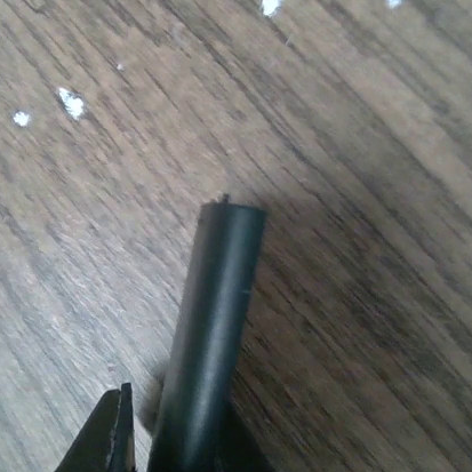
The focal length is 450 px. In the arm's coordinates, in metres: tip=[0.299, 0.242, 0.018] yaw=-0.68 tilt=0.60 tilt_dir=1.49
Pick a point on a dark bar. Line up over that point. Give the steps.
Dark bar: pixel (228, 244)
Spot straight below the gripper: (185, 416)
Gap right in the picture ≈ 0.016 m
Gap up in the picture ≈ 0.035 m
Picture right, in the arm's axes = (cos(yaw), sin(yaw)) = (cos(-0.68), sin(-0.68)) = (0.778, -0.629)
Picture up, in the arm's axes = (-sin(yaw), cos(yaw)) = (0.629, 0.778)
Move = gap right × picture right + gap up × picture up = 0.016 × (0.778, -0.629) + 0.035 × (0.629, 0.778) = (0.034, 0.017) m
Goal = tip + move = (0.299, 0.242) + (0.034, 0.017) = (0.333, 0.259) m
Distance to move = √(0.034² + 0.017²) = 0.038 m
Lined up to begin with (within 0.02 m)? 0.038 ≥ 0.02, so no
